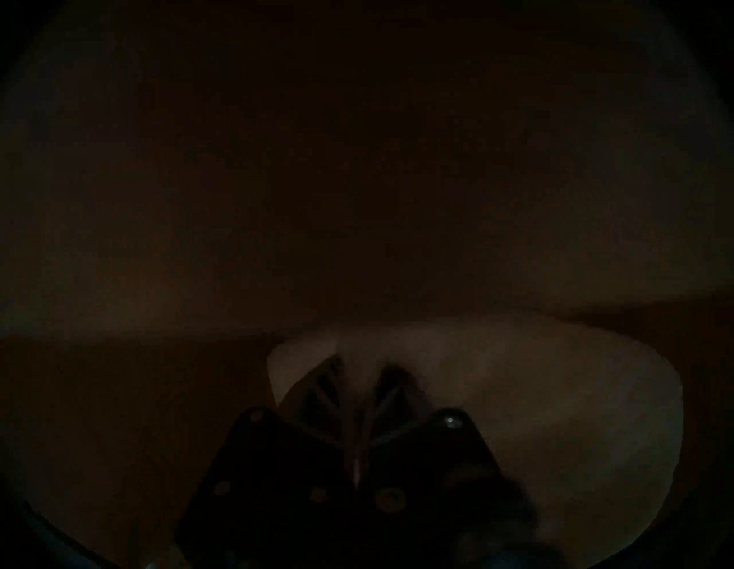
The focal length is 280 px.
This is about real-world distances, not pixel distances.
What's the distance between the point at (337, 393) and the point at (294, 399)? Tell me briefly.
About 0.7 inches.
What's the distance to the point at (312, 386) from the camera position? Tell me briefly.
It's about 3.8 inches away.
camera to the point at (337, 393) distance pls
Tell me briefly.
Around 3.9 inches.
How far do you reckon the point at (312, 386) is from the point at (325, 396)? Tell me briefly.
Around 0.2 inches, point to point.
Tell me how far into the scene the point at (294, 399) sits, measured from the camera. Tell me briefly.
Roughly 3.5 inches from the viewpoint.
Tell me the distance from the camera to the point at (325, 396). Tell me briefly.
The depth is 3.7 inches.
